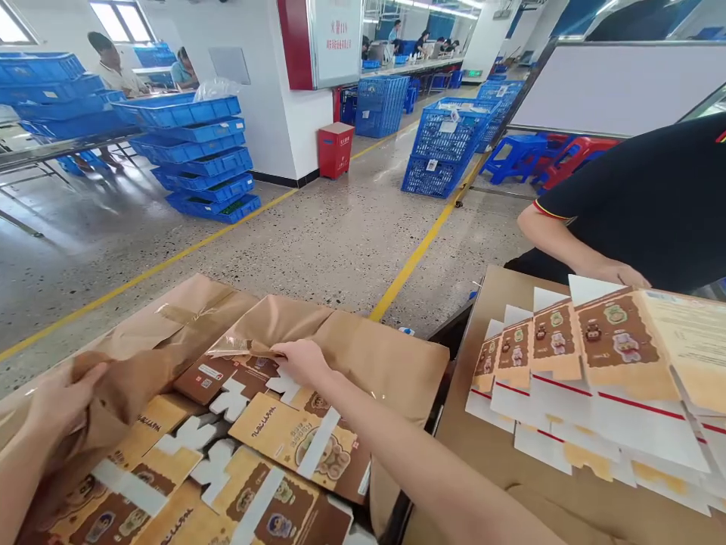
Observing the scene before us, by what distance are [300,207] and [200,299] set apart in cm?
159.8

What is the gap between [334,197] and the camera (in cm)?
217.4

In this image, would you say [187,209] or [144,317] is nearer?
[144,317]

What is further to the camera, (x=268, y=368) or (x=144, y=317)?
(x=144, y=317)

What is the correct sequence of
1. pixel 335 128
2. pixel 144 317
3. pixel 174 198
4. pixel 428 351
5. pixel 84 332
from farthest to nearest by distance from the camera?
pixel 335 128 → pixel 174 198 → pixel 84 332 → pixel 144 317 → pixel 428 351

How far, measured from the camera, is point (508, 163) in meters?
2.559

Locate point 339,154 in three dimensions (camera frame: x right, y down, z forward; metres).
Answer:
(-0.224, -1.392, 2.111)

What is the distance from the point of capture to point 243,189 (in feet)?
5.624

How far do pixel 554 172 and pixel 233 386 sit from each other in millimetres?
3247

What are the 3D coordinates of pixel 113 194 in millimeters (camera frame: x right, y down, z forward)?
(-2584, -1062, 2138)

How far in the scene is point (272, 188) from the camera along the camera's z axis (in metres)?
2.006

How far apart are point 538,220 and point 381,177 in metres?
2.201

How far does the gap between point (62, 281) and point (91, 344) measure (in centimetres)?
160.8

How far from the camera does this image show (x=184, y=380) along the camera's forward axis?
1.160 feet

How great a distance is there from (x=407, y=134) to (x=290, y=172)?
114.34 inches

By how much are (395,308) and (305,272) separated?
0.623m

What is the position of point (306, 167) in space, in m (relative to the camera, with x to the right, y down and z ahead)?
(-0.525, -1.257, 2.103)

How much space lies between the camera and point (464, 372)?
0.447 m

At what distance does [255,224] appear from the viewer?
1.762m

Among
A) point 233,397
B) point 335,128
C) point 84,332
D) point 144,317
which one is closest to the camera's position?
point 233,397

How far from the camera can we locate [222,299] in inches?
24.74

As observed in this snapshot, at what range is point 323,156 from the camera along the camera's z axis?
2.134m
